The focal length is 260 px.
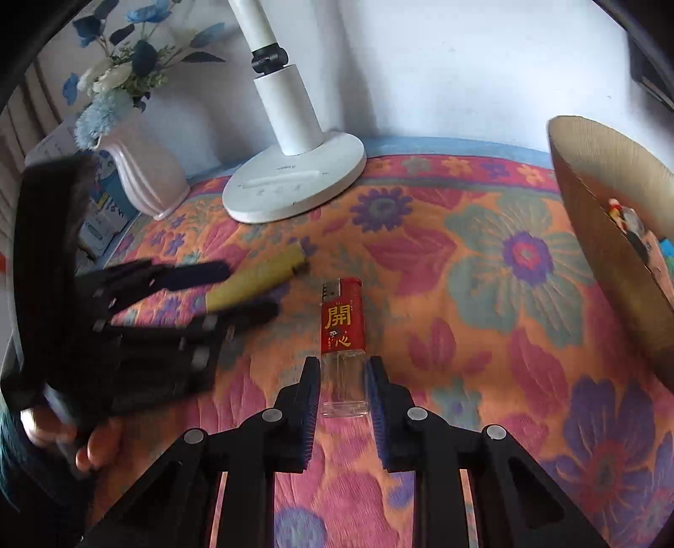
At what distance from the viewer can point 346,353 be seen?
0.120 meters

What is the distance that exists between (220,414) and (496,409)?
5.75 inches

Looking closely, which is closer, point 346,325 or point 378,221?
point 346,325

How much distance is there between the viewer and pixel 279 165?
0.243 m

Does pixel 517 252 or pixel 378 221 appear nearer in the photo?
pixel 517 252

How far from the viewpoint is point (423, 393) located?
0.370ft

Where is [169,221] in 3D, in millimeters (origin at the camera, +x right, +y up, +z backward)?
(-222, 100, -275)

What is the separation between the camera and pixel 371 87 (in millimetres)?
231

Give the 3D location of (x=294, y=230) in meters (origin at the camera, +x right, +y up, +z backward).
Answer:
(-0.036, 0.053, -0.198)

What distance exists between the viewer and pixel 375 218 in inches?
7.26

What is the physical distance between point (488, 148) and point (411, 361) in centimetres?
23.9

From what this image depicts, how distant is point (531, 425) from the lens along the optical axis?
0.087m

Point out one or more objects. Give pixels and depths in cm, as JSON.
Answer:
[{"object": "tablecloth", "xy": [484, 295], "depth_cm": 13.1}, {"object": "pink vase", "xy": [143, 173], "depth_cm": 23.8}]

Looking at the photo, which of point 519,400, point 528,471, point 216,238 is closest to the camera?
point 528,471

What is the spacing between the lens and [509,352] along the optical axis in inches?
4.35

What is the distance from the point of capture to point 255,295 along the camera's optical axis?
0.167 metres

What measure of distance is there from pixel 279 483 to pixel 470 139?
0.378 metres

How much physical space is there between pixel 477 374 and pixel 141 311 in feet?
0.899
